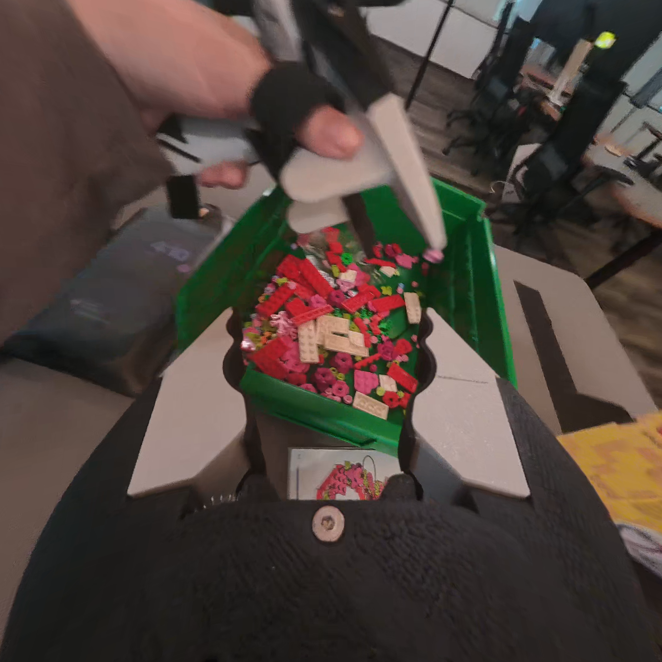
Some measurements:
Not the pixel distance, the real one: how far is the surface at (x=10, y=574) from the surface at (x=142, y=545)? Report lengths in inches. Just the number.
7.4
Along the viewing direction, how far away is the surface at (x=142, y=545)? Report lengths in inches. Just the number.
2.0
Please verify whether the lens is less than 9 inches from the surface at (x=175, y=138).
Yes
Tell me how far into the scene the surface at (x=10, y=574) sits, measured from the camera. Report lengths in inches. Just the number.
5.8
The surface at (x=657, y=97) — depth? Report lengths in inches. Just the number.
177.0
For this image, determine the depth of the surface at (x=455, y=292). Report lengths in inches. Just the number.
11.7
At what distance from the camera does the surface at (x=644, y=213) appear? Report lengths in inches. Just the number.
56.9
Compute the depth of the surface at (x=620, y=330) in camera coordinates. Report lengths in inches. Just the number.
80.1
